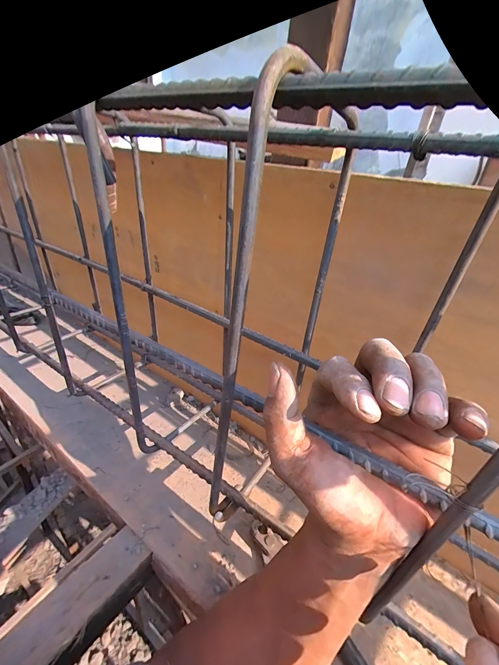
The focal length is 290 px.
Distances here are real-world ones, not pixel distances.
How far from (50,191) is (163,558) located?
2.232 ft

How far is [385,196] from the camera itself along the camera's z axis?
0.797 ft

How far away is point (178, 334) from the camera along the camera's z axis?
50.0 centimetres

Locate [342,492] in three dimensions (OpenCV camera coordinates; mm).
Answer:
(51, 87, 156)

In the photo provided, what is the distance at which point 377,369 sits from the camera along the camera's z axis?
150 mm

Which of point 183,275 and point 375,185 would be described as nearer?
point 375,185

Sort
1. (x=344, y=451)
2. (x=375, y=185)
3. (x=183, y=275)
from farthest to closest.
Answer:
1. (x=183, y=275)
2. (x=375, y=185)
3. (x=344, y=451)

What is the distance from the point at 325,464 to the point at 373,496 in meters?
0.030

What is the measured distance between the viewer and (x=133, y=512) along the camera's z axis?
36.4cm

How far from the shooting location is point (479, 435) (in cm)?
12.6

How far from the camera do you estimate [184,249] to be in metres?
0.440

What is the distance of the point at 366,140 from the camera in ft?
0.637

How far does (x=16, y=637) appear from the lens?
0.271 m

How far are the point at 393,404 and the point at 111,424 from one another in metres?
0.466

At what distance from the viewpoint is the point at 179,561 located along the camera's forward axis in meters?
0.328

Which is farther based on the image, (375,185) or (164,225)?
(164,225)

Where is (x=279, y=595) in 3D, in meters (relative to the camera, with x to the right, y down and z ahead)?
(0.021, 0.183, 0.200)

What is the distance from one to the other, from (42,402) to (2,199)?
25.10 inches

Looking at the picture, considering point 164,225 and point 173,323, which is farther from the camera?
point 173,323

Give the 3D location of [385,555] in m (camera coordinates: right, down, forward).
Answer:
(0.078, 0.128, 0.165)

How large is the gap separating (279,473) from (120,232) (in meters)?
0.476

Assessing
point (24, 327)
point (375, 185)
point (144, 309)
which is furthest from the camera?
point (24, 327)

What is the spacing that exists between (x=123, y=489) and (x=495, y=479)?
40.7cm
